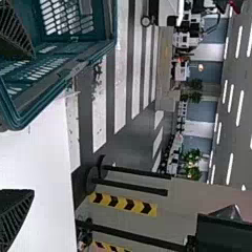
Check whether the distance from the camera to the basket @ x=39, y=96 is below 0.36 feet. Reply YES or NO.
NO
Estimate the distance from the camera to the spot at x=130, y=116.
Its depth is about 13.4 feet.
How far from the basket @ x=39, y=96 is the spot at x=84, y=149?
Just about 7.4 feet.
